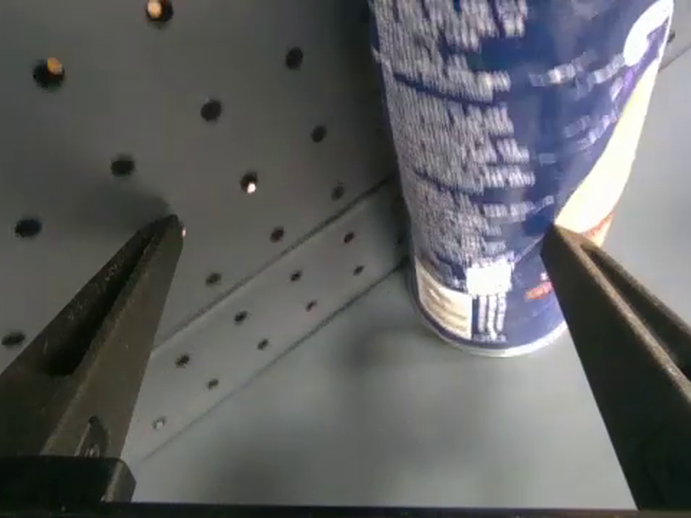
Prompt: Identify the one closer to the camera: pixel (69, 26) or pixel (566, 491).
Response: pixel (69, 26)

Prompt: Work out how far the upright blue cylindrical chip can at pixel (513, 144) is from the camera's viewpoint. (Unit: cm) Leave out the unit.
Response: 10.4

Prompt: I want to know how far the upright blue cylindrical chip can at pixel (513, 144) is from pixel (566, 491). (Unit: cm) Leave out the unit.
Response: 12.7

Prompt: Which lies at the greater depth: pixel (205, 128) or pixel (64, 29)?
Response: pixel (205, 128)

